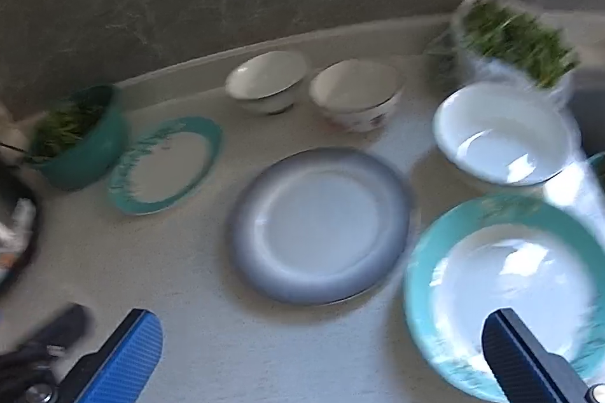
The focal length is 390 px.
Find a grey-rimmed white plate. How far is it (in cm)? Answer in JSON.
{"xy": [319, 227], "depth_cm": 42.6}
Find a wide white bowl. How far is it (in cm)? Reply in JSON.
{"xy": [501, 138], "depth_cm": 44.1}
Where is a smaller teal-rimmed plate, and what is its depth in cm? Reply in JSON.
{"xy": [163, 166], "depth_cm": 54.3}
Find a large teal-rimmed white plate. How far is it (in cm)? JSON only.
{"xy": [510, 293], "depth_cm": 33.1}
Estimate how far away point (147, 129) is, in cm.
62.1
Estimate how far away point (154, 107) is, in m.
0.66
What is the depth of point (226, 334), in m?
0.37
